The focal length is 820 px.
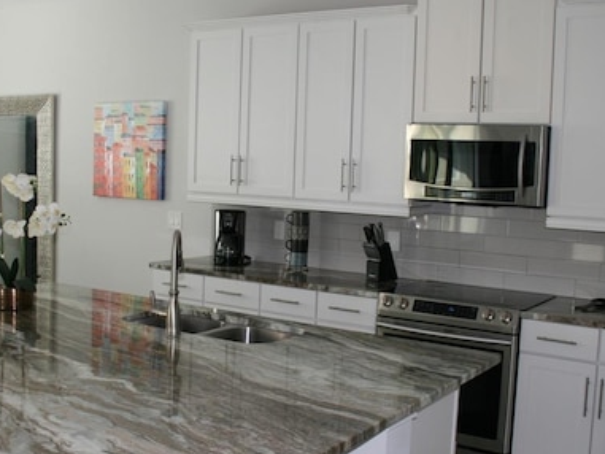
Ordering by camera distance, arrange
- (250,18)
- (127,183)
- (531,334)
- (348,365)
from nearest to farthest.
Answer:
(348,365)
(531,334)
(250,18)
(127,183)

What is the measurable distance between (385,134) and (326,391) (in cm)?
239

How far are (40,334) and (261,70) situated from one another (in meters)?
2.45

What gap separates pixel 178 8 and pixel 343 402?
4107 mm

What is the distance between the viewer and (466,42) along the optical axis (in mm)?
4228

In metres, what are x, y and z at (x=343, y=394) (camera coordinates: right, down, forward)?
(0.12, 0.48, 2.36)

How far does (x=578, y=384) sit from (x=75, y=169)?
4142mm

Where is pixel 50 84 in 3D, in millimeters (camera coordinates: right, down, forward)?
(-2028, -1142, 6525)

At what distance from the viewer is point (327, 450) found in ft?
6.28

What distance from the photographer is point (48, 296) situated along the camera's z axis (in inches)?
149

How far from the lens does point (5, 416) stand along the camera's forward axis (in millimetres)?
2042

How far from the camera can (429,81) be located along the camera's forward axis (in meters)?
4.35

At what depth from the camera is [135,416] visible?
2.09m

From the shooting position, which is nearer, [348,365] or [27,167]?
[348,365]

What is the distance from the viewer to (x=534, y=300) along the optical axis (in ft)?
13.9

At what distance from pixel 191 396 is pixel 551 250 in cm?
275

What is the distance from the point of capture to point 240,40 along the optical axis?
499cm

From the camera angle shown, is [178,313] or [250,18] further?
[250,18]

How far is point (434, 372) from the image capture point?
2.65m

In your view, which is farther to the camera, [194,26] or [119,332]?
[194,26]

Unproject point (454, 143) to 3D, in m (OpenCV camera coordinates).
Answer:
(0.77, -0.42, 4.25)

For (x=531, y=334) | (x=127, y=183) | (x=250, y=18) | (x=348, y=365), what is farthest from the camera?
(x=127, y=183)

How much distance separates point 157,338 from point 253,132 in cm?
226
